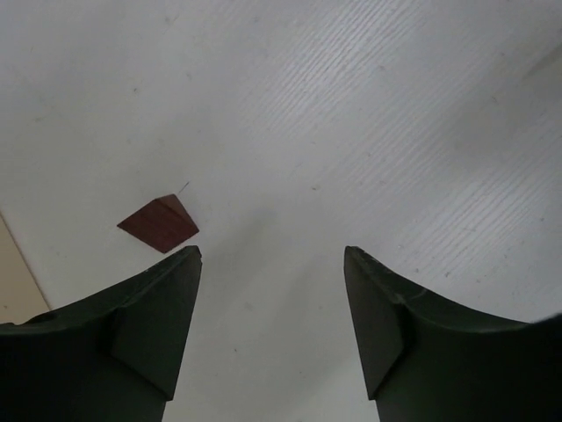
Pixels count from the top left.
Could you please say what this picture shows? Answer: It shows a small, dark reddish-brown block on a pale grey surface, with two dark gripper fingers in the lower corners.
Tell which is farther away: the point at (414,297) or the dark reddish-brown cube near (159,223). Answer: The dark reddish-brown cube near (159,223).
please estimate depth for the point at (407,95)
Roughly is fine. Say it as you would aloud. Answer: Twenty centimetres.
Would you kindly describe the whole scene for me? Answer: A dimly lit, pale grey surface with small specks and faint marks fills most of the view. A small reddish-brown block sits on it left of centre, and part of something flat and beige shows at the left edge. Two dark gripper fingers reach in from the bottom corners.
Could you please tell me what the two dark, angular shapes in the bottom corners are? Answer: They are the fingers of a gripper.
